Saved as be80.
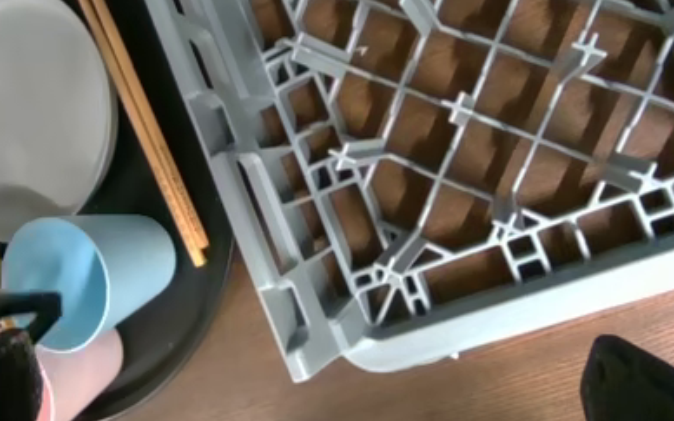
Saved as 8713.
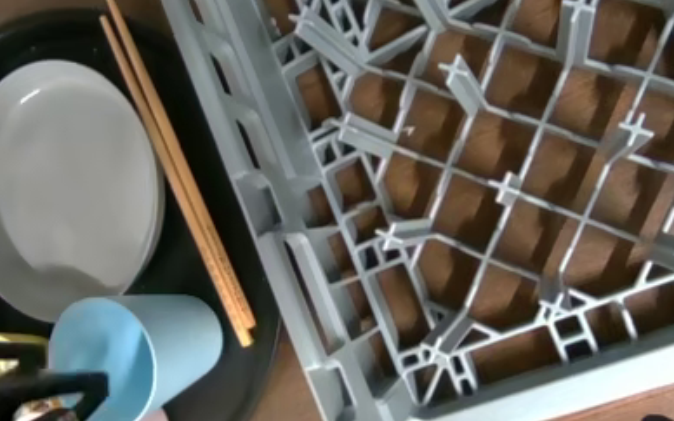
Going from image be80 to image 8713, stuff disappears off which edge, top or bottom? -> bottom
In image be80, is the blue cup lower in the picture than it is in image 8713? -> no
